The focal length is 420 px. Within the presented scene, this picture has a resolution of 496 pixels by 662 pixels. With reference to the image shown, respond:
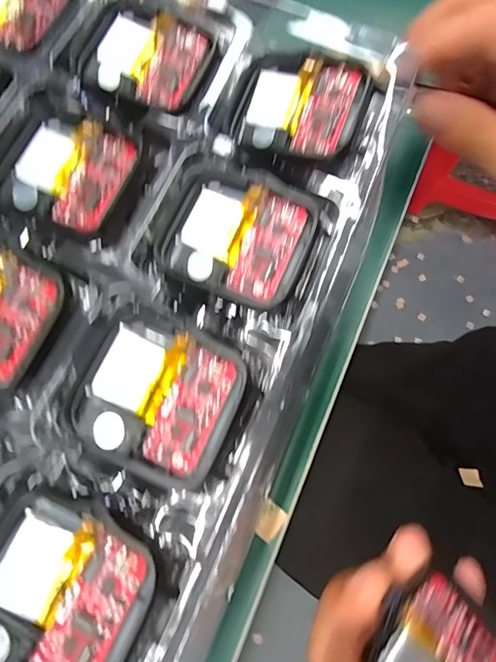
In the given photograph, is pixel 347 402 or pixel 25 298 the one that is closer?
pixel 25 298

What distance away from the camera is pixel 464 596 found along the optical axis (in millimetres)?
135

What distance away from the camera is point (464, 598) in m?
0.13

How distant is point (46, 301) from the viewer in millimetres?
121

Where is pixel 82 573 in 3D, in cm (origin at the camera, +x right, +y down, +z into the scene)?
(-3.8, 5.6, 10.5)

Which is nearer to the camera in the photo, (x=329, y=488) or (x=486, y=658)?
(x=486, y=658)

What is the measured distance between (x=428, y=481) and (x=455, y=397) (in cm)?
7.0

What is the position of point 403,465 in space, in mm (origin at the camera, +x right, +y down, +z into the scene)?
(126, 107, 343)

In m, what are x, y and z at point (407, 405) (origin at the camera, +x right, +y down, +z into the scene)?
(0.134, 0.062, 0.354)

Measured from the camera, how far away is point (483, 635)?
0.425 feet

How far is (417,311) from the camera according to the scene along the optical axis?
36.89 inches

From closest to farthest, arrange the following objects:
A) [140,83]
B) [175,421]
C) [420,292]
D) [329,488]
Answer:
[175,421] → [140,83] → [329,488] → [420,292]

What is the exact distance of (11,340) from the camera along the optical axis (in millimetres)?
120

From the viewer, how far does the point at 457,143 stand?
188 millimetres

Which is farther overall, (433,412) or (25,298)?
(433,412)

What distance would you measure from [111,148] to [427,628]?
0.562 feet

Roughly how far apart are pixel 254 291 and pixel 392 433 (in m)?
0.28

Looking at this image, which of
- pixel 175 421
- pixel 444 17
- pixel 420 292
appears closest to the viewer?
pixel 175 421

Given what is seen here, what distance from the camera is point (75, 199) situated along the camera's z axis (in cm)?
12.7

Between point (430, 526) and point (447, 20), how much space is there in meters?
0.33

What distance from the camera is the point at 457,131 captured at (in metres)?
0.18

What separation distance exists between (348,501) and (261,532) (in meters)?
0.15

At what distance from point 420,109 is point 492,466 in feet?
0.90
